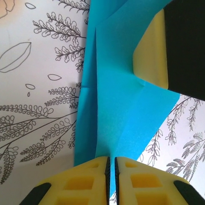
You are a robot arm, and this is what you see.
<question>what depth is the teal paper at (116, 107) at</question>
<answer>About 4.3 inches.</answer>
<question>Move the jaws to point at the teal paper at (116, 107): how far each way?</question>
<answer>0.1 inches to the right, 0.8 inches up.</answer>
